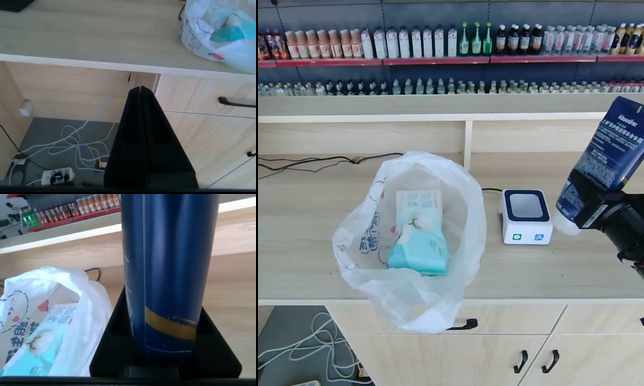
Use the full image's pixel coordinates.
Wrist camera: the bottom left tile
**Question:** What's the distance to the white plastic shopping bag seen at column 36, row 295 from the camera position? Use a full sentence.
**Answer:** From the lens, the white plastic shopping bag seen at column 36, row 295 is about 40.3 centimetres away.

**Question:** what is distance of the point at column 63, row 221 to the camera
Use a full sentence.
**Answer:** The point at column 63, row 221 has a depth from the camera of 219.1 centimetres.

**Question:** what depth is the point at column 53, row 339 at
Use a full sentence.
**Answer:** Relative to the camera, the point at column 53, row 339 sits at a depth of 32.5 centimetres.

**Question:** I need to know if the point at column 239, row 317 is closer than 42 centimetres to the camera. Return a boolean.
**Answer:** true

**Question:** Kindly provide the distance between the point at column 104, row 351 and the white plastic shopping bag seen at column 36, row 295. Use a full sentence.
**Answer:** The Euclidean distance from the point at column 104, row 351 to the white plastic shopping bag seen at column 36, row 295 measures 38.1 centimetres.

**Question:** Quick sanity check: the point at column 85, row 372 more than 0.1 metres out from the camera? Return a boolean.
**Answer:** true

